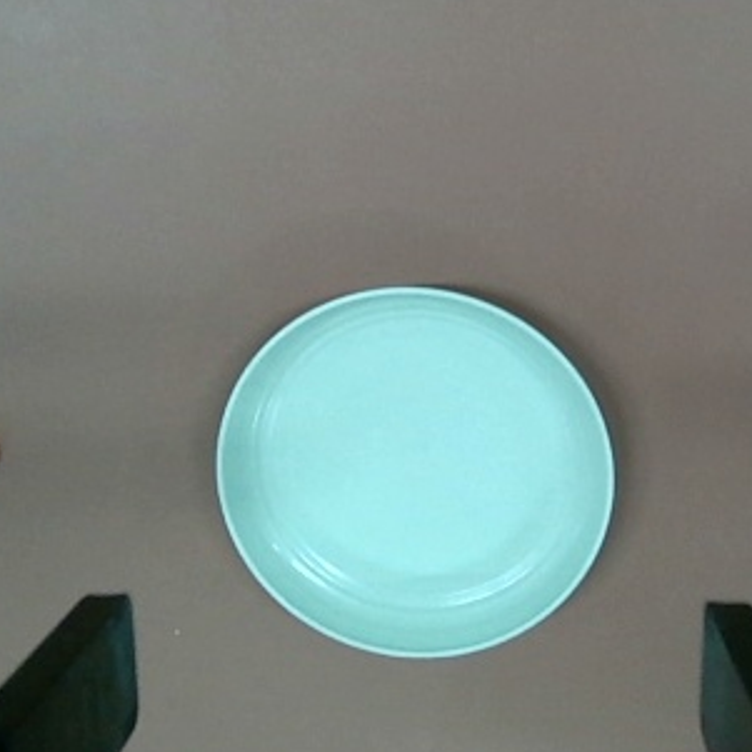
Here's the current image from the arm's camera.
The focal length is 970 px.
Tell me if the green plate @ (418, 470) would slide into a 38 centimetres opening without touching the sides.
yes
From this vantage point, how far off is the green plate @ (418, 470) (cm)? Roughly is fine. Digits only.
50
